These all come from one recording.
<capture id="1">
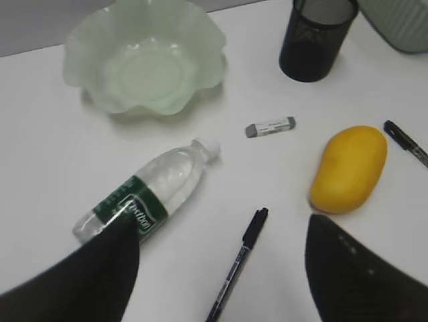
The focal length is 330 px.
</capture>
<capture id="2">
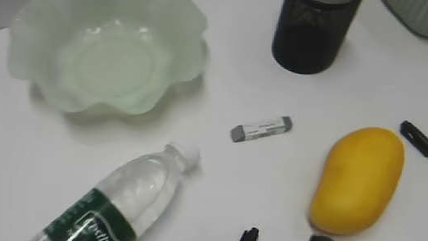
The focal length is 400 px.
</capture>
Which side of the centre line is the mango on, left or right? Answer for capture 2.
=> right
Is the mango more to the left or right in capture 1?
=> right
